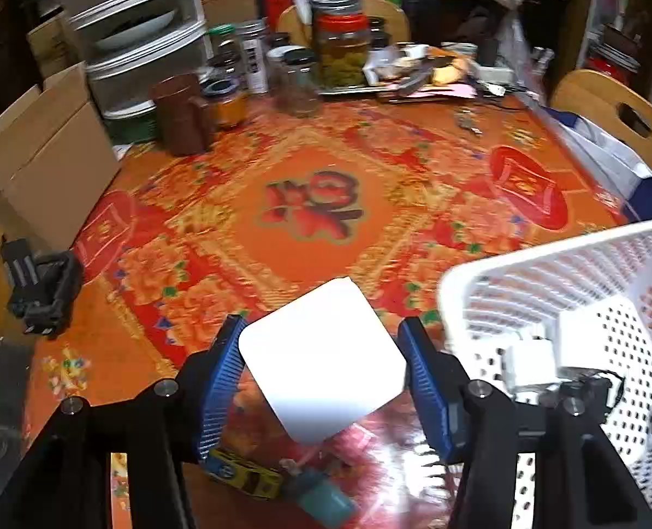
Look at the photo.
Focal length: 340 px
So how far away from us is the white cube at column 324, row 361 in this picture? Depth: 10.0 cm.
In this image, which is closer: the spot at pixel column 133, row 300 or the yellow toy car at column 244, row 473? That's the yellow toy car at column 244, row 473.
Can you see whether the tabletop at column 310, row 241 or the spot at pixel column 290, row 350 is farther from the camera? It's the tabletop at column 310, row 241.
Distance of the spot at pixel column 172, row 211 from the lens? Roughly 41.6 cm from the viewpoint.
I'd like to know which is nearer the camera: the spot at pixel column 478, row 420 or the spot at pixel column 319, row 196. It looks like the spot at pixel column 478, row 420 is nearer.
Looking at this photo, is the spot at pixel column 258, row 289 farther from the camera than the spot at pixel column 444, row 362? Yep
